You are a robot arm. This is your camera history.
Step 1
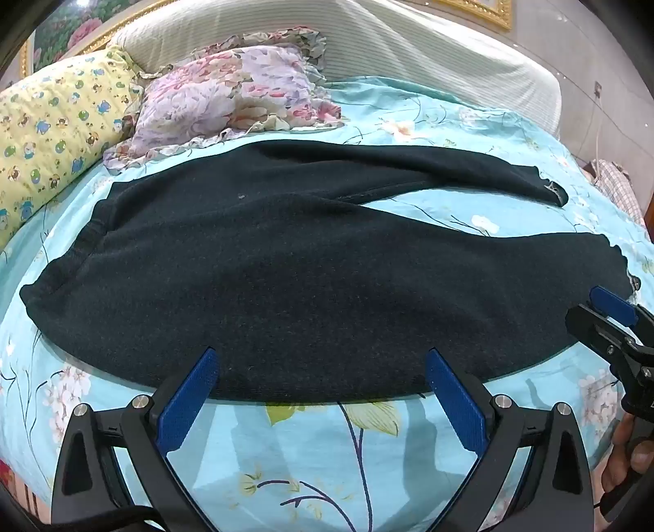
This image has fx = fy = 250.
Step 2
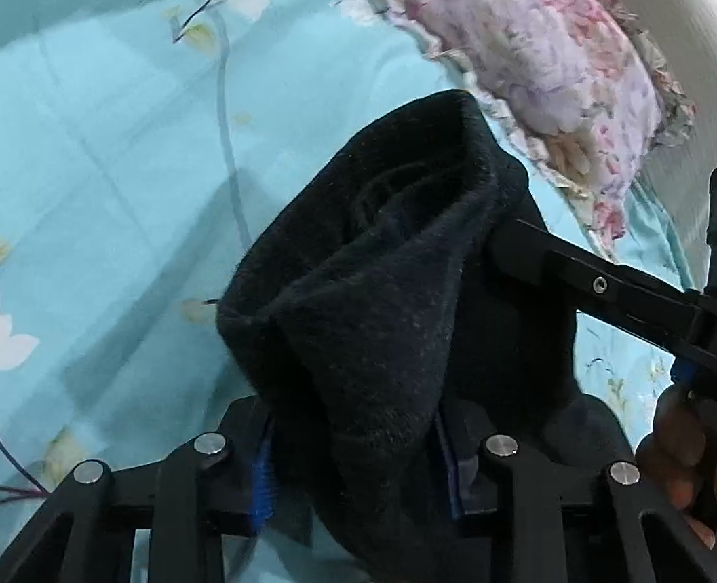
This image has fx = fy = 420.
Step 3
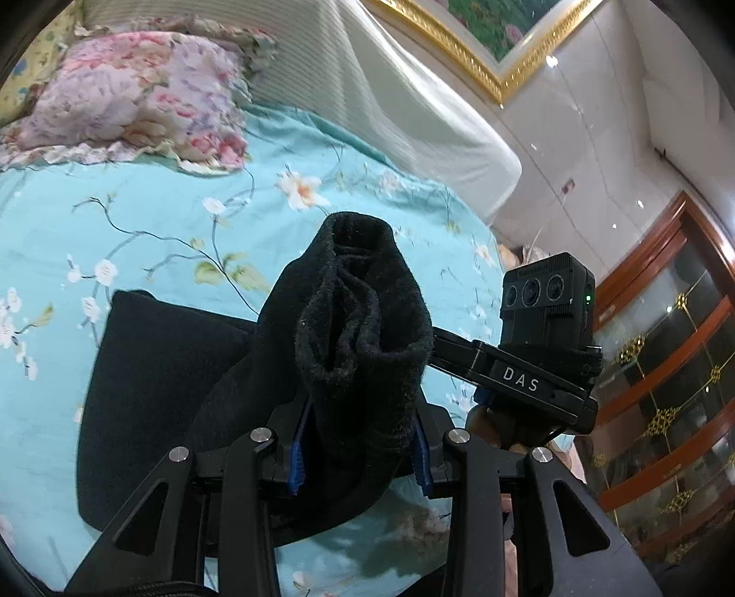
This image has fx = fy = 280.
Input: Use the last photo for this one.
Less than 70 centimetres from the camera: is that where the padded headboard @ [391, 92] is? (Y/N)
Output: Y
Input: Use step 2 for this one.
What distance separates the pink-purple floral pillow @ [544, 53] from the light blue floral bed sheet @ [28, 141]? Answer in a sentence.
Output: The estimated distance from the light blue floral bed sheet @ [28, 141] to the pink-purple floral pillow @ [544, 53] is 44.9 centimetres.
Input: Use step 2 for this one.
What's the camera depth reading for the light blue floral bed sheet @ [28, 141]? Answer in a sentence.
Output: The depth of the light blue floral bed sheet @ [28, 141] is 9.4 centimetres.
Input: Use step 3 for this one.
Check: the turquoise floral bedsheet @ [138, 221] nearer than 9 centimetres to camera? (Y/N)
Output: N
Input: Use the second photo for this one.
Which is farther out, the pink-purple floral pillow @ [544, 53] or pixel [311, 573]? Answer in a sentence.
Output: Of the pink-purple floral pillow @ [544, 53] and pixel [311, 573], the one with the larger depth is the pink-purple floral pillow @ [544, 53].
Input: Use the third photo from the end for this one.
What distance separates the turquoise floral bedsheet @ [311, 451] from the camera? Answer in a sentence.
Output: The distance from the camera to the turquoise floral bedsheet @ [311, 451] comes out to 9.8 centimetres.
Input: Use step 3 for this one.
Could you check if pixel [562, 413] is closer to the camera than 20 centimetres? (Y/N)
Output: Y
